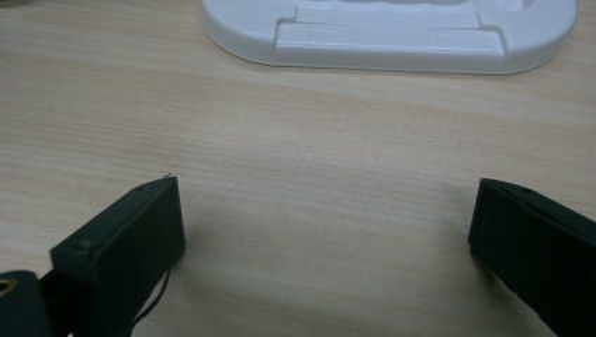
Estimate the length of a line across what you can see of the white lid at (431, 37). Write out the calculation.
Real span ≈ 14.7 cm
Opposite edges: (211, 37), (564, 37)
Span in the image = 564 - 211 = 353 px
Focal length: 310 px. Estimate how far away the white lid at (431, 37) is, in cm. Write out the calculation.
Depth = focal length × real span / span in the image = 310 × 14.7 / 353 = 12.9 cm
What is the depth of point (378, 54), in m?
0.12
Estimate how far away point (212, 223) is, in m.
0.10
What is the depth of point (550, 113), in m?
0.12
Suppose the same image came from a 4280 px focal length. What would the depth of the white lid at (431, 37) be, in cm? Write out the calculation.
Depth = focal length × real span / span in the image = 4280 × 14.7 / 353 = 178.2 cm
